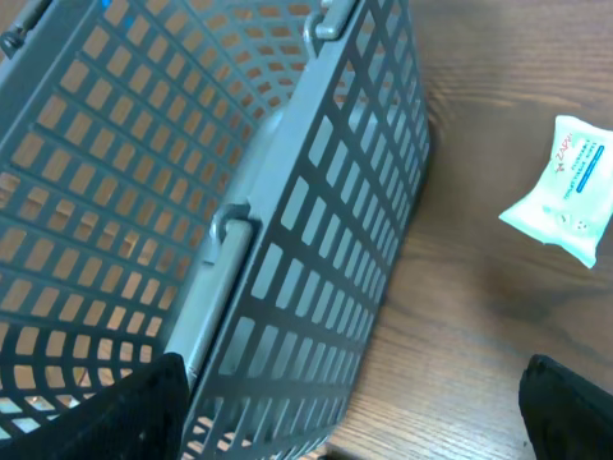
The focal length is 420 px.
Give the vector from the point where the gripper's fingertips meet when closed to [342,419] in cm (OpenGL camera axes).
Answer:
(2.6, -14.8, -29.9)

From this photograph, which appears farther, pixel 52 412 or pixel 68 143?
pixel 68 143

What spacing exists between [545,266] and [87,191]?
1.349 feet

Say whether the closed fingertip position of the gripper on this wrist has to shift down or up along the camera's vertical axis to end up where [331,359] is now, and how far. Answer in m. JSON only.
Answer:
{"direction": "down", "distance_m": 0.060}

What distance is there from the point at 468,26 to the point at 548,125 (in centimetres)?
18.0

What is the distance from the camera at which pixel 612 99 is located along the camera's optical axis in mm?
381

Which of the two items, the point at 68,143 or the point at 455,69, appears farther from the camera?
the point at 455,69

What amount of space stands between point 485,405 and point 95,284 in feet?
1.188

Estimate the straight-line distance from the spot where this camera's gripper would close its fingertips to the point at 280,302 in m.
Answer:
0.105

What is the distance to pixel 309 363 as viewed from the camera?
256mm

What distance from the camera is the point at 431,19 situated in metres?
0.527

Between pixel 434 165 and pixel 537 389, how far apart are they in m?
0.389

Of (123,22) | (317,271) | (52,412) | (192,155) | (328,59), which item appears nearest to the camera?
(328,59)

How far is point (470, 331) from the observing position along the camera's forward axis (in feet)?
1.205

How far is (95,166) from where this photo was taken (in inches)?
14.92

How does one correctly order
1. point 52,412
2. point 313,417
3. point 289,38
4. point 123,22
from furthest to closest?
point 289,38 → point 123,22 → point 52,412 → point 313,417

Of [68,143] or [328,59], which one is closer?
[328,59]

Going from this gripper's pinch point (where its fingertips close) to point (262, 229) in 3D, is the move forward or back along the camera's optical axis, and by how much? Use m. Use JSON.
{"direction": "forward", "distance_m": 0.061}

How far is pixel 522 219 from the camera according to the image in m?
0.357

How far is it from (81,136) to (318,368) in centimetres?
27.4

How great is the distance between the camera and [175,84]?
434mm

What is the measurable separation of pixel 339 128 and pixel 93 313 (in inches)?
12.22

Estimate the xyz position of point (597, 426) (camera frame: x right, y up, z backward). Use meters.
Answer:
(0.048, -0.032, -0.063)

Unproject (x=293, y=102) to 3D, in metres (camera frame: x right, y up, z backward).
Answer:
(-0.005, 0.054, -0.177)

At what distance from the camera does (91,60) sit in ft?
1.194

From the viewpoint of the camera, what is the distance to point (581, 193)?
1.115ft

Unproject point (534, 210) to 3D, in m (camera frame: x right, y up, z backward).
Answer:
(0.205, 0.018, -0.353)
